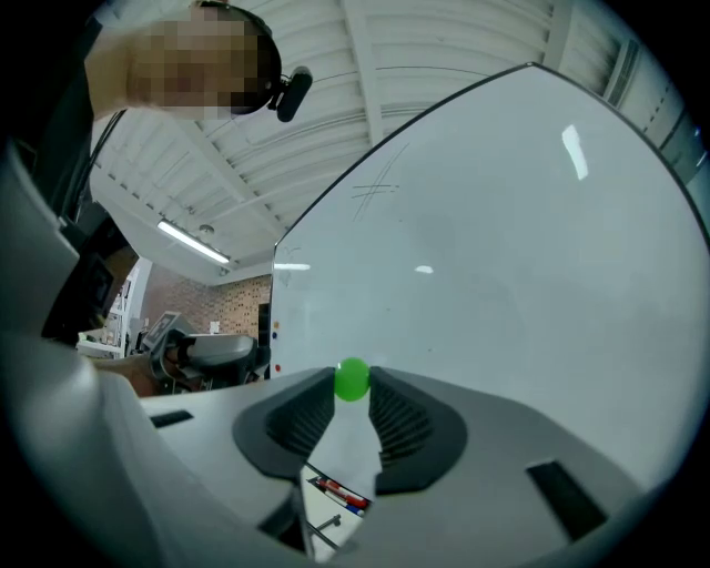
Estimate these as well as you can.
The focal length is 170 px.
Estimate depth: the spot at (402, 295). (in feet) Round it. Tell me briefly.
Approximately 1 ft.
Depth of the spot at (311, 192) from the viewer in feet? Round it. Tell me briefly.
That's 6 ft.
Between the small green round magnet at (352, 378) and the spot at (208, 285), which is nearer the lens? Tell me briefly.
It's the small green round magnet at (352, 378).
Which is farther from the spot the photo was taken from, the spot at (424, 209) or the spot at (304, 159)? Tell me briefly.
The spot at (304, 159), I'd say.
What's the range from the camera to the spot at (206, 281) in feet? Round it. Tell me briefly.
Its depth is about 10 ft.
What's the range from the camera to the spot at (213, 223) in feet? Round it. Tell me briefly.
It's roughly 7 ft from the lens.
